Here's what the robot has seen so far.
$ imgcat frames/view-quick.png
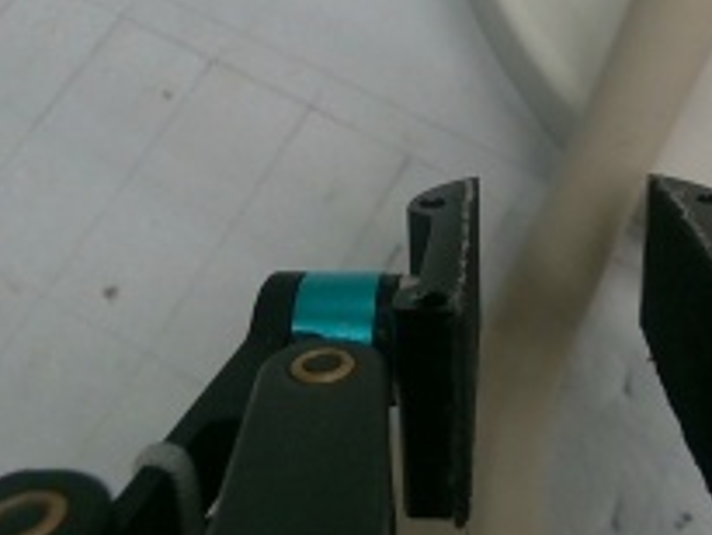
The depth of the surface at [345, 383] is 6.8cm.
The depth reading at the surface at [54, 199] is 12.8cm.
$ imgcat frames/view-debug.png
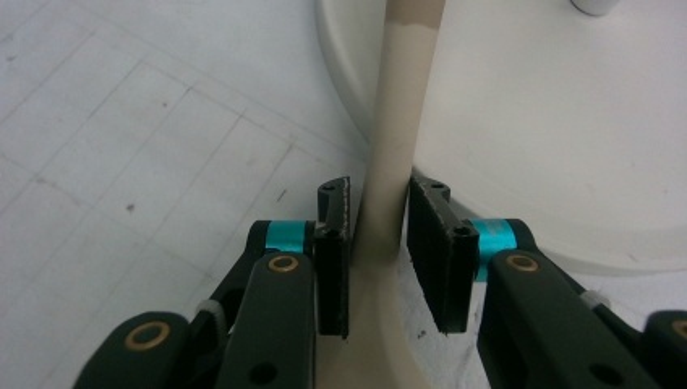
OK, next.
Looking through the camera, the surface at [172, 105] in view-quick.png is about 13.0cm away.
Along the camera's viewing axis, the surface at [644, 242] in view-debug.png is 10.3cm out.
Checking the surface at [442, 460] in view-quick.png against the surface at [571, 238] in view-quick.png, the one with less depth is the surface at [442, 460] in view-quick.png.
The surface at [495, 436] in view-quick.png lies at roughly 10.9cm from the camera.
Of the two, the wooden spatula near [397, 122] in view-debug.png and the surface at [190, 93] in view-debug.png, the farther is the surface at [190, 93] in view-debug.png.
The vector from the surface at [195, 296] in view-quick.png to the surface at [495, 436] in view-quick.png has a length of 4.9cm.
